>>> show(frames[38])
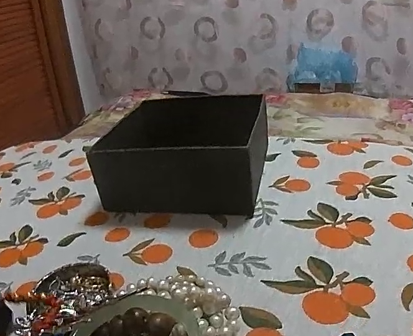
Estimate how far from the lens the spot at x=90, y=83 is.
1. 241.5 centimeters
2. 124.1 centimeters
1
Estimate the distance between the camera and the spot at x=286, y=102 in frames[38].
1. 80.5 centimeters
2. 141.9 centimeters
2
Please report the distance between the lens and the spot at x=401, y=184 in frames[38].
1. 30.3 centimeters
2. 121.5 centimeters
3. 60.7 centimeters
1
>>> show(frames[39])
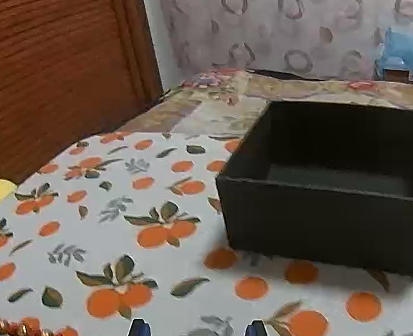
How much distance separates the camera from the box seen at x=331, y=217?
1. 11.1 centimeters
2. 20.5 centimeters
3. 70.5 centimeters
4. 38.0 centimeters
2
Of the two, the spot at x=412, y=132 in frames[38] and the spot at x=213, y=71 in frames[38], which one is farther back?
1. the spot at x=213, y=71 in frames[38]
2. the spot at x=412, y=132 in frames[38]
1
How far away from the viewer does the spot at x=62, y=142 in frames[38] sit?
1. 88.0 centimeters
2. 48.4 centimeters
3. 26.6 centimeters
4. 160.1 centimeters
2
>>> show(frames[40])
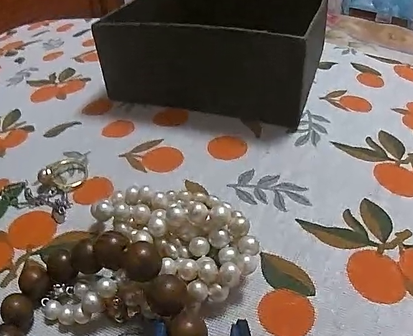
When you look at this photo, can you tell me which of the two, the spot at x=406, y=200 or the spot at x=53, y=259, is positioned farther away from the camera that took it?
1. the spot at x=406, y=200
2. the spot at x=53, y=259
1
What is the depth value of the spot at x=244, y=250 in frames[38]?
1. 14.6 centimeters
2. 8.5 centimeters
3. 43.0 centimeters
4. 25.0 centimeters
4
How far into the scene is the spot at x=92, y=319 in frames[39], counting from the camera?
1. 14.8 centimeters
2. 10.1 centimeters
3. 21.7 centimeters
3
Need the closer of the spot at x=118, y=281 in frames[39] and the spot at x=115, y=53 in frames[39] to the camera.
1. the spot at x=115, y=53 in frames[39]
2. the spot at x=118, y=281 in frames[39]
2
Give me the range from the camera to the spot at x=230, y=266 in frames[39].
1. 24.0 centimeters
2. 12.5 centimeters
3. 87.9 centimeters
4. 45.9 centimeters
1
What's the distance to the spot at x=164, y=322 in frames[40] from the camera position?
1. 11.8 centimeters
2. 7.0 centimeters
1
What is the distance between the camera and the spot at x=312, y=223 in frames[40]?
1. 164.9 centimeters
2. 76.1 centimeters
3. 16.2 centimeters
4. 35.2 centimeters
3
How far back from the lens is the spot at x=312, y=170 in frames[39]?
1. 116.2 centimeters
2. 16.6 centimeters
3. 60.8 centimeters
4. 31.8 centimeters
4
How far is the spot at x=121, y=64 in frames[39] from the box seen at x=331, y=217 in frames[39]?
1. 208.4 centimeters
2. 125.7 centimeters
2
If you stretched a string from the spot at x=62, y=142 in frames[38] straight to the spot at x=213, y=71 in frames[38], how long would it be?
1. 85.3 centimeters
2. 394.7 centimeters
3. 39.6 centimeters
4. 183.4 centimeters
4
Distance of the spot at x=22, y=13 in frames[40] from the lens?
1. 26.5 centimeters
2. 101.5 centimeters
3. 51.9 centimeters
2
